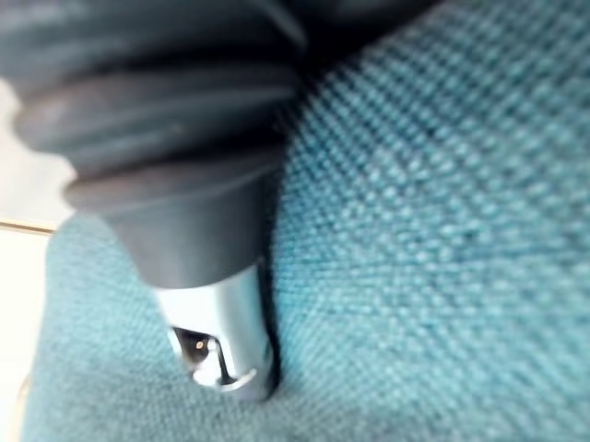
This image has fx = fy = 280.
Compute the depth of pixel (x=458, y=349) in camera coordinates. I need it in millimeters. Reply in plain English.

The distance between the camera and pixel (x=458, y=349) comes out to 72 millimeters.

Quick check: how far is pixel (x=401, y=246) from pixel (x=185, y=266) in millimeters? Reply in plain English.

The distance of pixel (x=401, y=246) from pixel (x=185, y=266) is about 59 millimeters.

i need the depth for pixel (x=185, y=266)
I need it in millimeters. Reply in plain English.

The estimated depth of pixel (x=185, y=266) from the camera is 69 millimeters.

Report the depth value at pixel (x=410, y=285). I need it in millimeters. Reply in plain English.

Seen from the camera, pixel (x=410, y=285) lies at a depth of 78 millimeters.

How far into the scene is pixel (x=389, y=284), counting from the camera in millimeters? Reply in plain English.

The photo places pixel (x=389, y=284) at a depth of 81 millimeters.

